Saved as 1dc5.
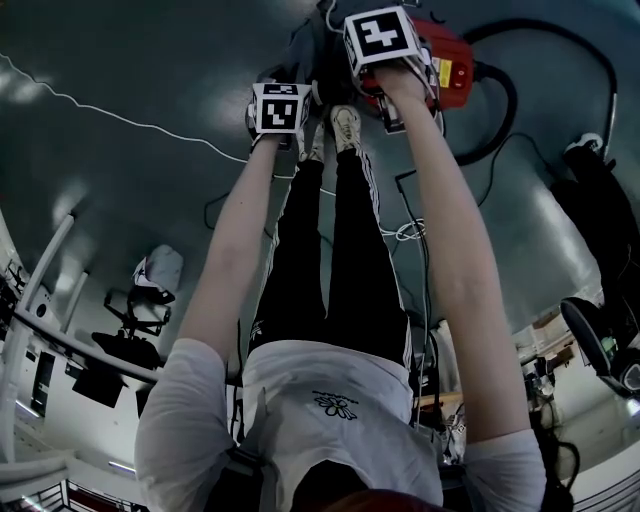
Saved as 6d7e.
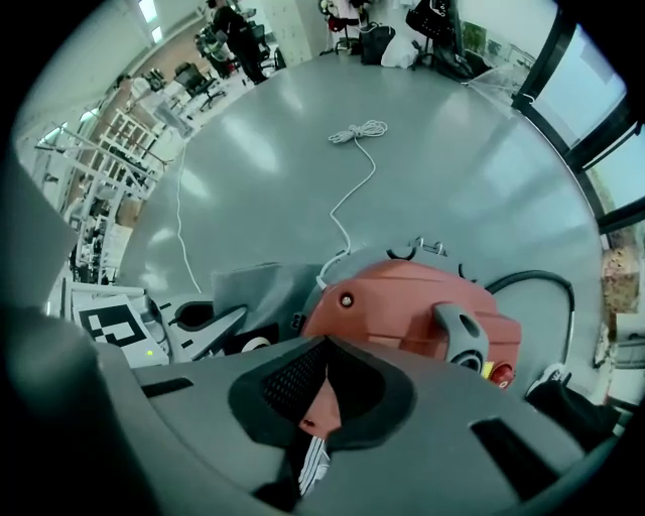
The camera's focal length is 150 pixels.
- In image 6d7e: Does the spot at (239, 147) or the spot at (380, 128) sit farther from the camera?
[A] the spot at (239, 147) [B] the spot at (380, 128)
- [A]
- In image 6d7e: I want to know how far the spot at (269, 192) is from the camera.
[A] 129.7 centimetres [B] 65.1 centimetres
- [B]
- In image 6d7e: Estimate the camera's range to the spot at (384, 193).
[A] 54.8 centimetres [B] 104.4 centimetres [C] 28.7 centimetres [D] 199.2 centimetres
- [A]
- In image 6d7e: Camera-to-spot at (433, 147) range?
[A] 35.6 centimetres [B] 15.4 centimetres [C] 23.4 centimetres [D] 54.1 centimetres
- [D]
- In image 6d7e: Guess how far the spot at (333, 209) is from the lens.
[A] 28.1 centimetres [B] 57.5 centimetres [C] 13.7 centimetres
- [B]
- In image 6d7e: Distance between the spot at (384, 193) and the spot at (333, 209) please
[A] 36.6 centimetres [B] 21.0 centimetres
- [B]
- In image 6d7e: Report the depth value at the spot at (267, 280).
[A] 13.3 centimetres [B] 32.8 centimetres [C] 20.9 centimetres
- [C]
